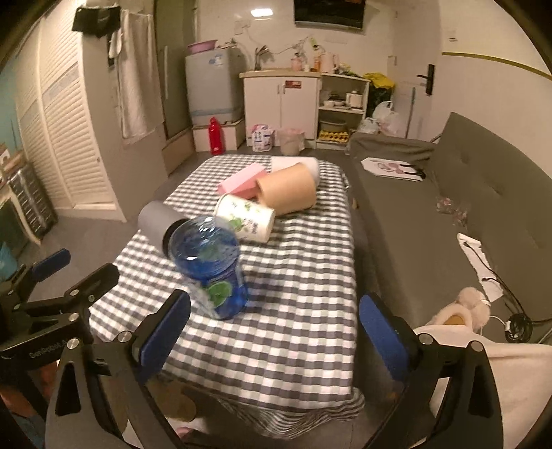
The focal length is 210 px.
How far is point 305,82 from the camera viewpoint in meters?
1.599

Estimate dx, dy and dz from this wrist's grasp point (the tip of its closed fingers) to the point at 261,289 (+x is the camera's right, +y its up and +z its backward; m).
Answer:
(-0.019, -0.040, -0.143)

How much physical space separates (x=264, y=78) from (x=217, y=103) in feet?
1.645

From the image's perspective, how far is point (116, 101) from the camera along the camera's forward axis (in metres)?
0.849

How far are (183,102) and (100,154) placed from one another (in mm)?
1178

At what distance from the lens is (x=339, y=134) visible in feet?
6.439

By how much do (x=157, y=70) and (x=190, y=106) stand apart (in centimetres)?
67.7

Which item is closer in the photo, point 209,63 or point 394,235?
point 394,235

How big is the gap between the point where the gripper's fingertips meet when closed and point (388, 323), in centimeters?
7.1

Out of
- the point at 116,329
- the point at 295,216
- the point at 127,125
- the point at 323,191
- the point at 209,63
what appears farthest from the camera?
the point at 209,63

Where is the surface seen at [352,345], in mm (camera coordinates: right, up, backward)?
(90, -132, -211)

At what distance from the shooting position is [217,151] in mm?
1951

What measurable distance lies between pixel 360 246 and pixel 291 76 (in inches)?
63.80

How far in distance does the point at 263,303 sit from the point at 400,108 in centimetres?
216.9

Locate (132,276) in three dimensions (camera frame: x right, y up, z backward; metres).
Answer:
(-0.230, -0.071, -0.280)

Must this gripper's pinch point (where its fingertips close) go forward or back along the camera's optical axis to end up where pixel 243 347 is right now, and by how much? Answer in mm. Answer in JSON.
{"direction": "forward", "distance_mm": 83}

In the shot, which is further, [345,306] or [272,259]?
[272,259]

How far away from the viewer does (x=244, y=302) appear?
0.810 ft

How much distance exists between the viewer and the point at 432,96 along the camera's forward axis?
0.987 m

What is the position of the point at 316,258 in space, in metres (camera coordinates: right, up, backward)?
(0.061, -0.040, -0.309)

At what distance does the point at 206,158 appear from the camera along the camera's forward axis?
6.262ft

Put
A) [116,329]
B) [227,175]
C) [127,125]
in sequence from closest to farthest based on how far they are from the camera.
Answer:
[116,329] → [227,175] → [127,125]

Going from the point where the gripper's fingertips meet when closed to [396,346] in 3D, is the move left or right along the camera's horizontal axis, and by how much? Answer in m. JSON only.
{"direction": "right", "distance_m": 0.048}

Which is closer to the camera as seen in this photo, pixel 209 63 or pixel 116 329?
pixel 116 329

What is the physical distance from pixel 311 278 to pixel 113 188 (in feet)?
4.393

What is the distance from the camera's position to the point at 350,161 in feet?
3.747

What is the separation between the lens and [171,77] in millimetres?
1379
